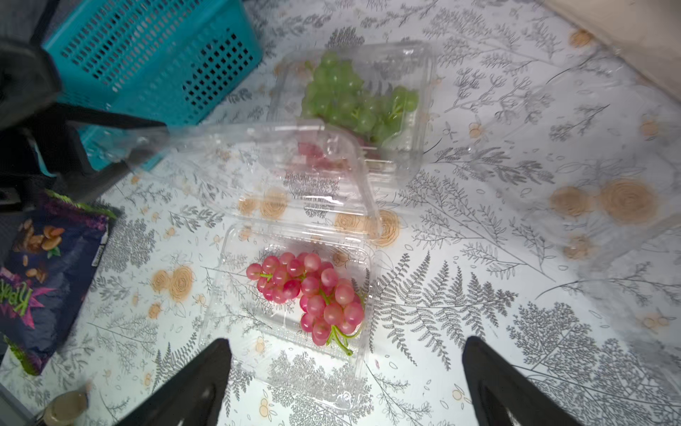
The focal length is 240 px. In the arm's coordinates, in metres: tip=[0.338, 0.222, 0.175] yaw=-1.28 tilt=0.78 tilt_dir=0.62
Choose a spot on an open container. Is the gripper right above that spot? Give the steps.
Open container: pixel (236, 290)
Spot straight below the gripper: (394, 311)
Error right in the picture ≈ -0.199 m
Error up in the picture ≈ 0.017 m
Picture right, in the arm's axes = (cos(yaw), sin(yaw)) = (cos(-1.28), sin(-1.28)) = (0.287, -0.958)
Picture up, in the arm's axes = (-sin(yaw), cos(yaw)) = (0.958, 0.287)
Move = error right · picture right + error up · picture up = -0.199 · (0.287, -0.958) + 0.017 · (0.958, 0.287) = (-0.041, 0.196) m
New position = tip + move = (0.338, 0.222) + (-0.041, 0.196) = (0.297, 0.418) m
Length of the move = √((-0.041)² + 0.196²) = 0.200 m
Lined up (within 0.02 m)? 0.200 ≥ 0.02, so no
